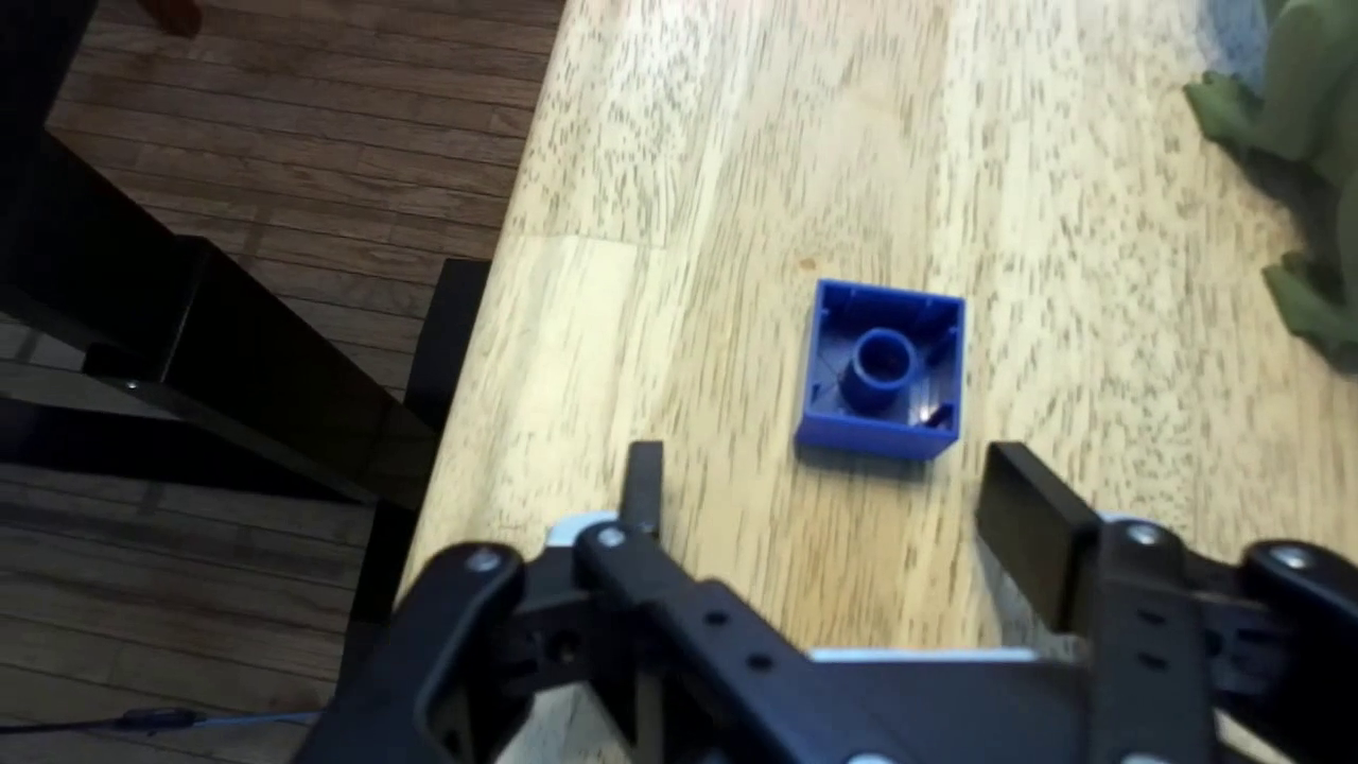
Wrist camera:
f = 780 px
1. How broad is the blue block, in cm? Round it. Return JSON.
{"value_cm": 3}
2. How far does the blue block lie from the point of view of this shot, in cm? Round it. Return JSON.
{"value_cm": 17}
